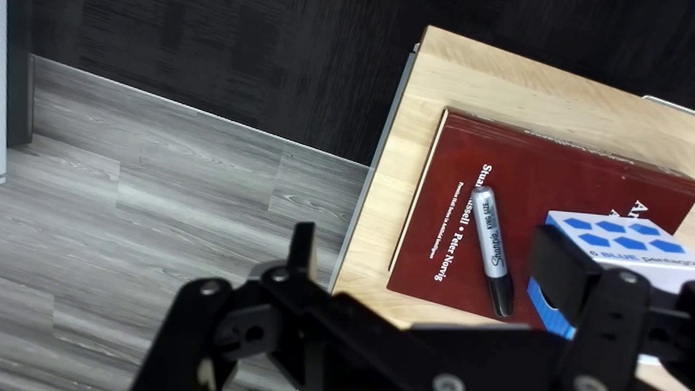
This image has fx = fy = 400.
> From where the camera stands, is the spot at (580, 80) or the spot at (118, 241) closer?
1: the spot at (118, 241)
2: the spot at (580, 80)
2
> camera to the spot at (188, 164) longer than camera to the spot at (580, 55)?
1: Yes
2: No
1
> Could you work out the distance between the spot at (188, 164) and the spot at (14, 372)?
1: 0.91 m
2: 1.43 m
2
